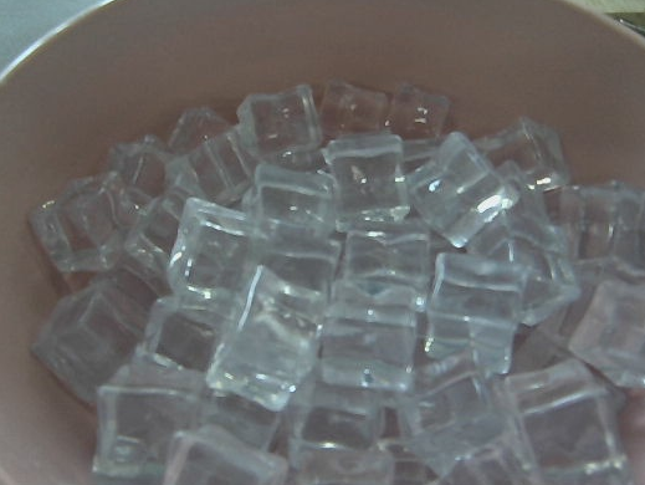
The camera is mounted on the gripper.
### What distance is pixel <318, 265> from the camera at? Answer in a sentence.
Measured from the camera, pixel <318, 265> is 17.4 cm away.

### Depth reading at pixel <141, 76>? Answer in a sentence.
The distance between the lens and pixel <141, 76> is 18.9 cm.

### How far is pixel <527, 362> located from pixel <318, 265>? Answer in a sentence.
Taking depth into account, pixel <527, 362> and pixel <318, 265> are 6.3 cm apart.

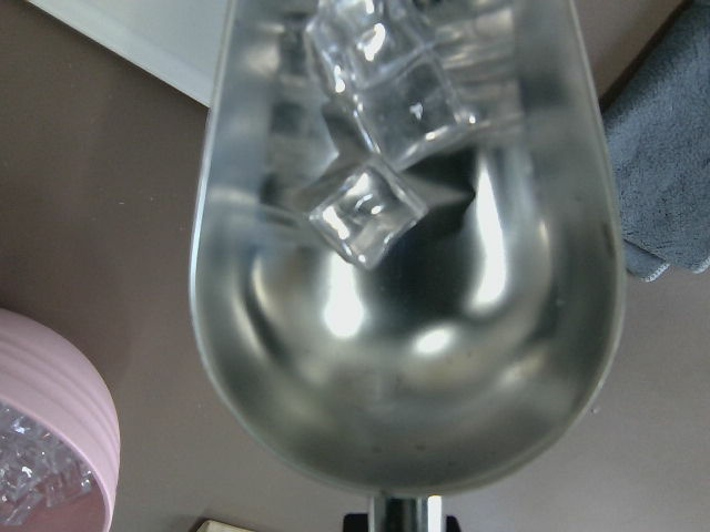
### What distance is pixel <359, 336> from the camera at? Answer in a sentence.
Measured from the camera, pixel <359, 336> is 14.0 cm away.

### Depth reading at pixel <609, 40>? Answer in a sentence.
The distance between the lens and pixel <609, 40> is 25.3 cm.

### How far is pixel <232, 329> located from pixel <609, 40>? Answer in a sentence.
Taking depth into account, pixel <232, 329> and pixel <609, 40> are 23.8 cm apart.

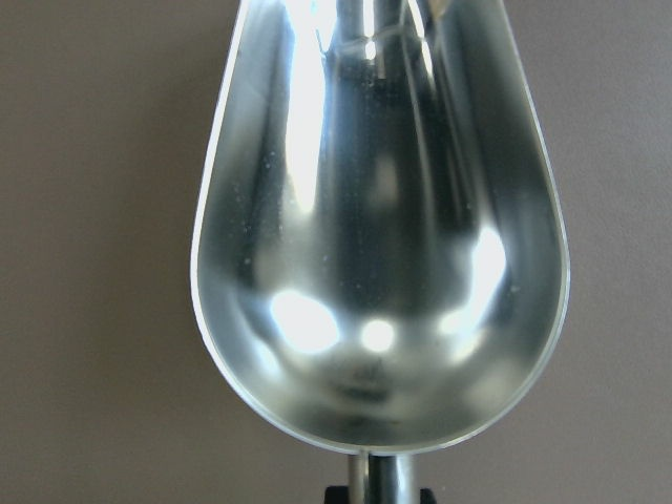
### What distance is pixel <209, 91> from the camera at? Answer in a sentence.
Measured from the camera, pixel <209, 91> is 17.5 cm away.

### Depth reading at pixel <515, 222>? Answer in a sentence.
The distance between the lens and pixel <515, 222> is 15.0 cm.

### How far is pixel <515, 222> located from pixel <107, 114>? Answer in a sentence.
Taking depth into account, pixel <515, 222> and pixel <107, 114> are 14.8 cm apart.

